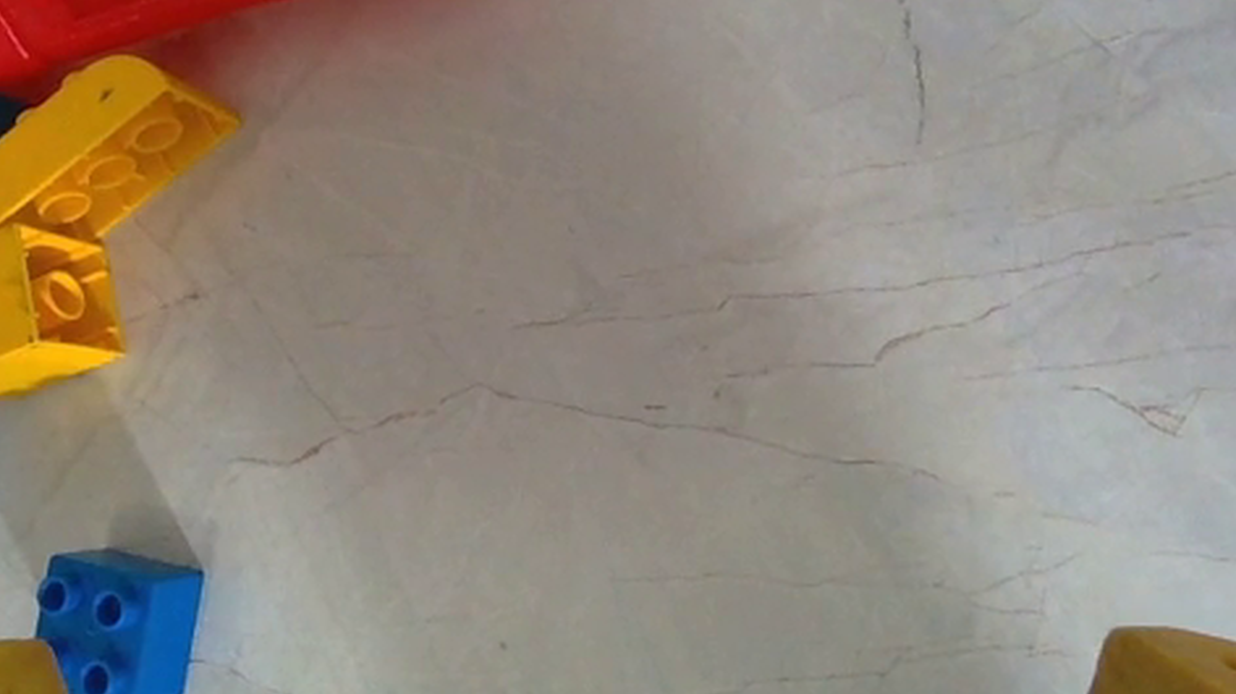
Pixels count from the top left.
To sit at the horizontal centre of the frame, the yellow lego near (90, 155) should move right.
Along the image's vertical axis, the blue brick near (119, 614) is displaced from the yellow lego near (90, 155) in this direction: down.
